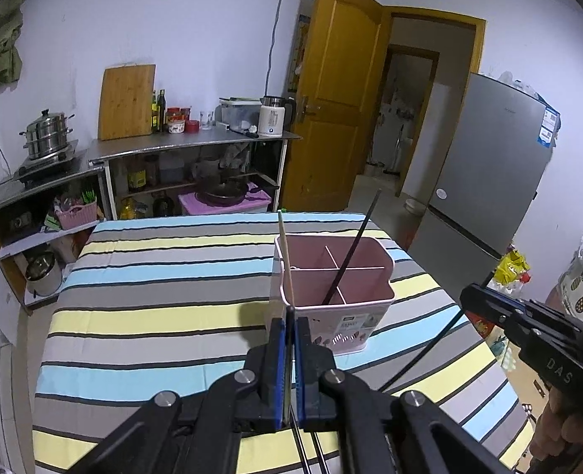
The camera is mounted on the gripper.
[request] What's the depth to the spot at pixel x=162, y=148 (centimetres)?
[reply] It's about 102.9 cm away.
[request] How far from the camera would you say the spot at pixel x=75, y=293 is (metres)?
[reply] About 0.315 m.
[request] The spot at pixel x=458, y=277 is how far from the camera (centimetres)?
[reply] It's roughly 112.1 cm from the lens.
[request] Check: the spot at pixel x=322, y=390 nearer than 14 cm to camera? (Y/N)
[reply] Y.
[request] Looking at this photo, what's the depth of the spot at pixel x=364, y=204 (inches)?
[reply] That's 103.3 in.
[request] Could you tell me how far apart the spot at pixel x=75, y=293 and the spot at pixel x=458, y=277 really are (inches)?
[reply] Close to 58.1 in.
